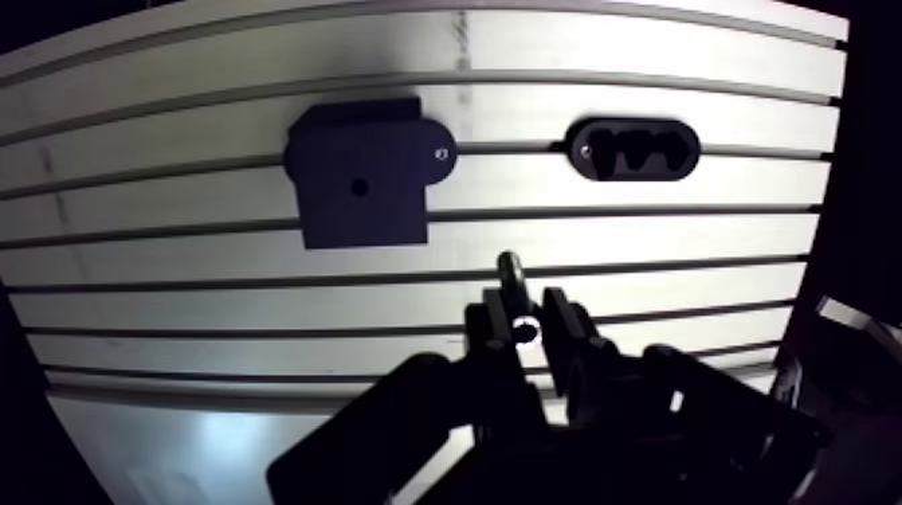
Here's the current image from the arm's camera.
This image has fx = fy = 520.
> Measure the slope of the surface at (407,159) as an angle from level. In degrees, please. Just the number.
2
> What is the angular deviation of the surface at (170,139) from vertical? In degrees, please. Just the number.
90
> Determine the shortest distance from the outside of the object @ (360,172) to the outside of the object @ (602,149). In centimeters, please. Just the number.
7
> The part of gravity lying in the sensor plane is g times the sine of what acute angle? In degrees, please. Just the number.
27
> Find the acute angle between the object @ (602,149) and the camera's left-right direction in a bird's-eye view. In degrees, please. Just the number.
3
